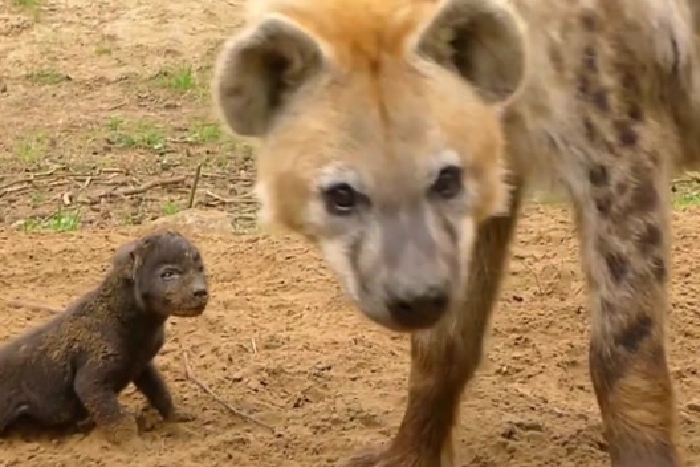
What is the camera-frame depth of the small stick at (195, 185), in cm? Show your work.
Opposite edges: (200, 162), (189, 208)
Real size across the view ~ 21.7 cm
Size in pixels = sqrt((200 - 189)**2 + (208 - 162)**2) = 47 px
Focal length ~ 1600 px
Distance from the camera = focal length * real size / size in pixels = 1600 * 21.7 / 47 = 738.7 cm
